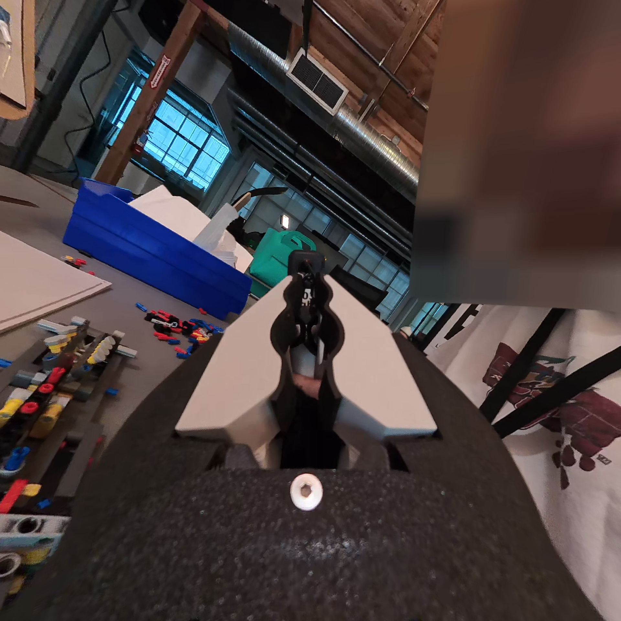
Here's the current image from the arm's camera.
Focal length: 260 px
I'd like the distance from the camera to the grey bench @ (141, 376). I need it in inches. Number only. 9.7
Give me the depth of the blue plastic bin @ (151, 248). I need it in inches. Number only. 16.6
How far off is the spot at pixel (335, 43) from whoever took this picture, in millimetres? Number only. 3100
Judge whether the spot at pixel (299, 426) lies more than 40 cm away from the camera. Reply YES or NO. NO
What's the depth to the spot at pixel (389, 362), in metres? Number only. 0.084
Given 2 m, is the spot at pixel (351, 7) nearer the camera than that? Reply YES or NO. NO
